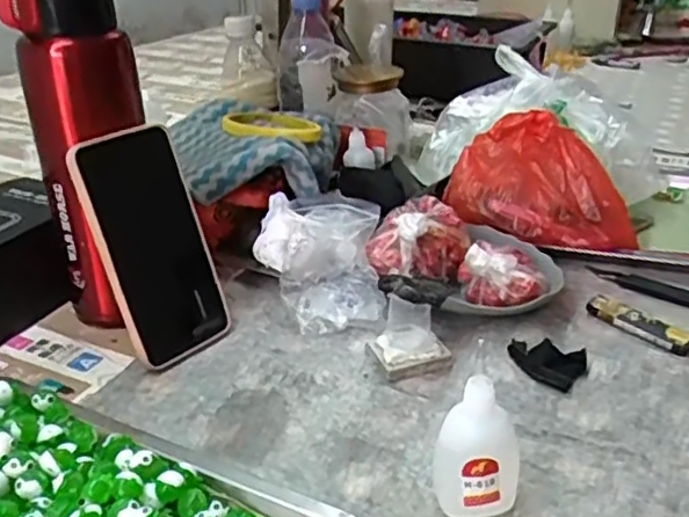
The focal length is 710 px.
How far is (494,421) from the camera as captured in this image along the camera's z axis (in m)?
0.367

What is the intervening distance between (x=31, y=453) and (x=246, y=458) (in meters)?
0.117

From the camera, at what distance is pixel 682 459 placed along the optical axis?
0.409 m

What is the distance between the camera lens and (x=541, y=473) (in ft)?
1.334

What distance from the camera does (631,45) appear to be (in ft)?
4.414

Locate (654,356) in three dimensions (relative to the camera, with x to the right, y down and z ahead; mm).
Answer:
(217, 69, 496)

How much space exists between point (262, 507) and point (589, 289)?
33.4 centimetres

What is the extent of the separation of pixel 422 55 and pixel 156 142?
2.139 ft

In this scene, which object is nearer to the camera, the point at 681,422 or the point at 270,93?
the point at 681,422

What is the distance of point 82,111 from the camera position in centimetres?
49.3

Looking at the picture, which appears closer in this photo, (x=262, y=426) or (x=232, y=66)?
(x=262, y=426)

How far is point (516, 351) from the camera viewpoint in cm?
49.6

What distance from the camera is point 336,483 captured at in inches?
15.92

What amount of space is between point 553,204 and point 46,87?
400 mm

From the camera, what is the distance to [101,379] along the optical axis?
493 millimetres

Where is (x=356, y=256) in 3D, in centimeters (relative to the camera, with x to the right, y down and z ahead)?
(1.0, -0.1, 56.2)

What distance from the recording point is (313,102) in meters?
0.773

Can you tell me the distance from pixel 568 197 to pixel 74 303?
0.410 metres

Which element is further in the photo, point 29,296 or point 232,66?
point 232,66

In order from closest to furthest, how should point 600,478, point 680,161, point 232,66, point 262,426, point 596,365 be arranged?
point 600,478
point 262,426
point 596,365
point 232,66
point 680,161

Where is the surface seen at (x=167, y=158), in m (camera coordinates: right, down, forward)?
(-0.125, -0.071, 0.503)

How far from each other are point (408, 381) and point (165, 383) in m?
0.167

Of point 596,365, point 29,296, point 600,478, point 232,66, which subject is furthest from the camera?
point 232,66
